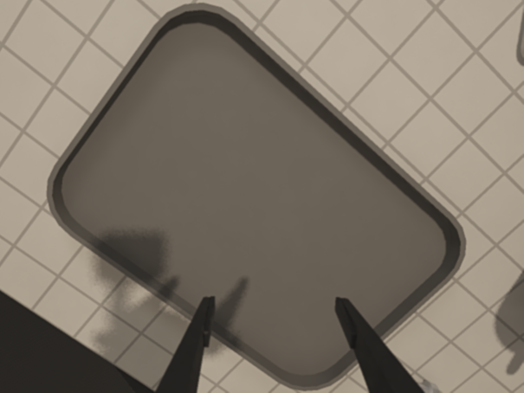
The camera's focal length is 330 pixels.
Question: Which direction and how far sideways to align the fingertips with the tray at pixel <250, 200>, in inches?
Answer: 0.4 inches to the left

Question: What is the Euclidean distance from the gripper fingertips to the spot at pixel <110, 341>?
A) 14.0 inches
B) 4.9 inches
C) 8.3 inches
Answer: C)

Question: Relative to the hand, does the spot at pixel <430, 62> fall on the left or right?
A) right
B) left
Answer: A)

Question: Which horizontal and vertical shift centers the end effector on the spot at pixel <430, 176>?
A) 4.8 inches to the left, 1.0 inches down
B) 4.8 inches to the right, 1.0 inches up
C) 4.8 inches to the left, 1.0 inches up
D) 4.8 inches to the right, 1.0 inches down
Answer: B)

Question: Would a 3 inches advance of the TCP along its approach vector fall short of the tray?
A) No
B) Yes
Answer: B)

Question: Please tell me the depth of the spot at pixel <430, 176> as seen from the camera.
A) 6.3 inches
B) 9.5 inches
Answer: B)

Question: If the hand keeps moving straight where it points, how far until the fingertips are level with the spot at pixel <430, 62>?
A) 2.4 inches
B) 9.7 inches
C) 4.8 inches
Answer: C)

